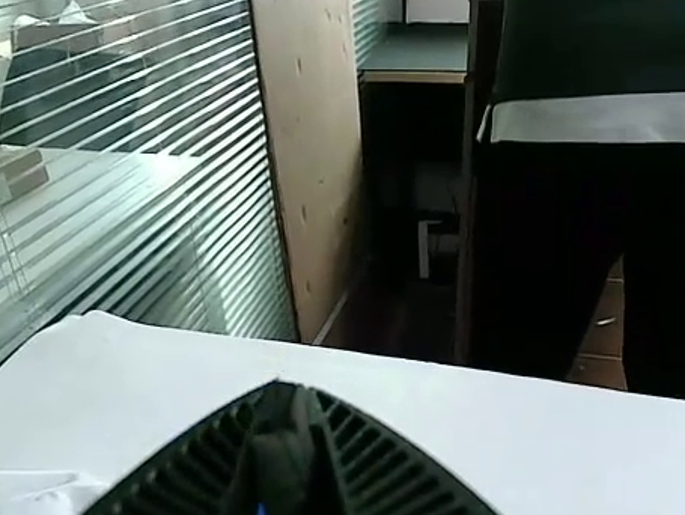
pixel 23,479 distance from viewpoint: 504 mm.
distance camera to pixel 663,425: 539 mm.
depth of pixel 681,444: 521 mm.
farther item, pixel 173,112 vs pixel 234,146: Pixel 234,146.
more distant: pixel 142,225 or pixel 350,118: Pixel 350,118.
